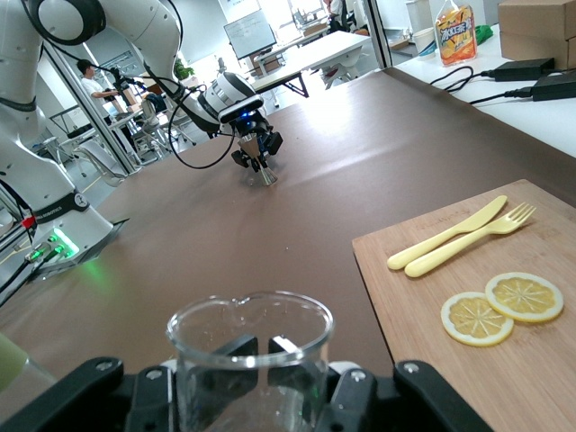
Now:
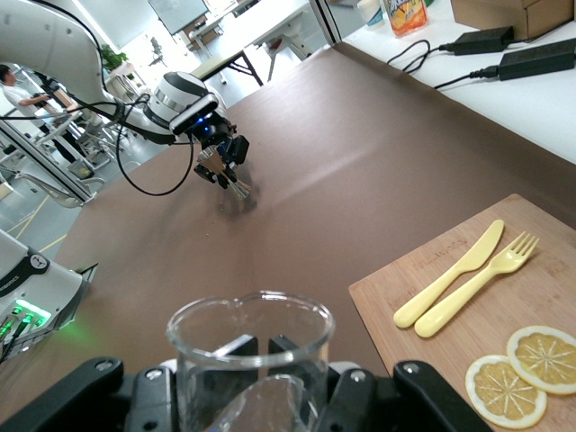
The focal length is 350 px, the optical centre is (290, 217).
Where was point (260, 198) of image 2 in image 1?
[287, 178]
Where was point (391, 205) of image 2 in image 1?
[406, 187]
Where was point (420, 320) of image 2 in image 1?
[411, 264]
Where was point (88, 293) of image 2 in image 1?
[115, 240]
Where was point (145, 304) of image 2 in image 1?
[163, 249]
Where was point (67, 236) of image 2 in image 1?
[107, 198]
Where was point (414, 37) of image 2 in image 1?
[460, 65]
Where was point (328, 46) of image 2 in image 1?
[379, 69]
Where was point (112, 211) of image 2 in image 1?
[152, 182]
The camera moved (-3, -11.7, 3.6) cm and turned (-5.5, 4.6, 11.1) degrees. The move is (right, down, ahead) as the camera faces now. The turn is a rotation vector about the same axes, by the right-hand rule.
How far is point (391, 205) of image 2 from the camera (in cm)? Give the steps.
Same point in image 1: (406, 187)
Lens distortion: small
With the camera's turn undone = (406, 187) rotated by (5.5, -4.6, -11.1) degrees = (366, 135)
Parallax in y = 135 - 205 = -70 px
Pixels from centre = 135 - 217 = -82 px
Depth = (focal length * move down - pixels from centre * move ahead) / parallax = (350 * (-11.7) - (-82) * 3.6) / (-70) = (-4095 - (-295.2)) / (-70) = -3799.8 / (-70) = 54.3 cm
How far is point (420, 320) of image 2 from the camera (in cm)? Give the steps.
Same point in image 1: (411, 264)
Lens distortion: small
With the camera's turn undone = (411, 264) rotated by (5.5, -4.6, -11.1) degrees = (383, 209)
Parallax in y = 209 - 320 = -111 px
Pixels from centre = 209 - 217 = -8 px
Depth = (focal length * move down - pixels from centre * move ahead) / parallax = (350 * (-11.7) - (-8) * 3.6) / (-111) = (-4095 - (-28.8)) / (-111) = -4066.2 / (-111) = 36.6 cm
